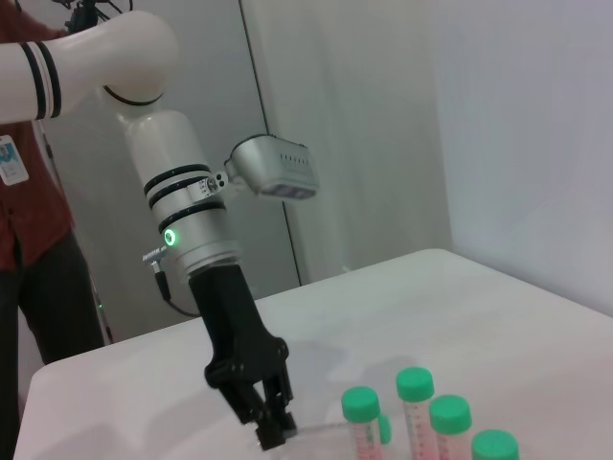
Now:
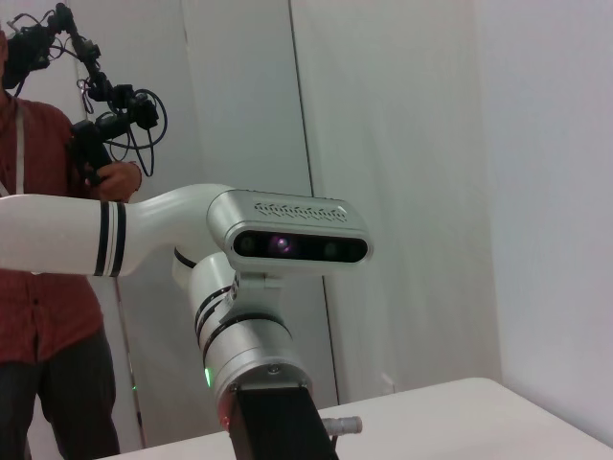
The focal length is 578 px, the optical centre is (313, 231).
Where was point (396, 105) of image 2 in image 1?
out of view
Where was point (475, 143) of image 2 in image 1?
[417, 21]
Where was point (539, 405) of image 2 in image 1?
[486, 265]
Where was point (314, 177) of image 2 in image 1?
[258, 77]
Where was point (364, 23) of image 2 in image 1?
out of view
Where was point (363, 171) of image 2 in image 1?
[307, 64]
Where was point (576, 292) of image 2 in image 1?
[516, 152]
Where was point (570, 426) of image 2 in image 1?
[514, 279]
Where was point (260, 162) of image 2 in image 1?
[199, 65]
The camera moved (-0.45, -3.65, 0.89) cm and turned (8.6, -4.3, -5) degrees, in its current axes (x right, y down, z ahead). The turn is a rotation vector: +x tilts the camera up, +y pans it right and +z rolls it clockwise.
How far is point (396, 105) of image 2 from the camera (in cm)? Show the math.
In image 1: out of view, so can't triangulate
Estimated depth ≈ 135.4 cm
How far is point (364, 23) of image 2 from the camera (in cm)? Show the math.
In image 1: out of view, so can't triangulate
Estimated depth ≈ 143.8 cm
